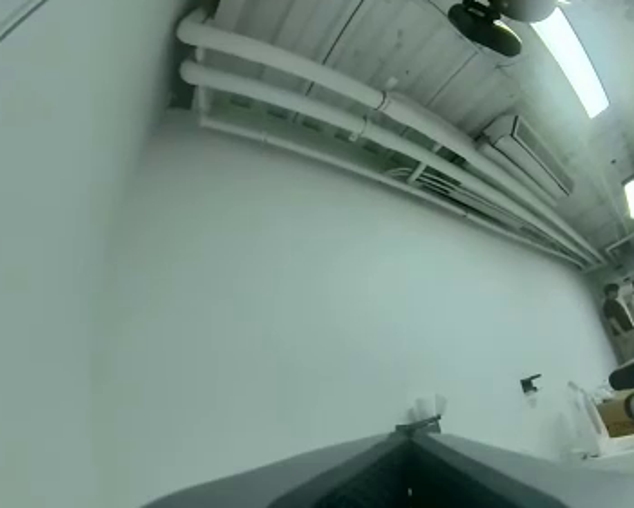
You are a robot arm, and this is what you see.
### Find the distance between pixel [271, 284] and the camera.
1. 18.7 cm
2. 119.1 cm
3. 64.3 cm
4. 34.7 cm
2.

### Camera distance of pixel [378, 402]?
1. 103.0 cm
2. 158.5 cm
1.

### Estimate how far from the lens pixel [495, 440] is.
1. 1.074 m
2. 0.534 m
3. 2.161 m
1.

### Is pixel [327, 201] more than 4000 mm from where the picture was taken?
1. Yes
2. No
2.

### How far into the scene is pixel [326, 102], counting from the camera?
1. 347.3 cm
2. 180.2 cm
2.

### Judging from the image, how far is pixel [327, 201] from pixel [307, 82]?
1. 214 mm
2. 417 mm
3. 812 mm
3.

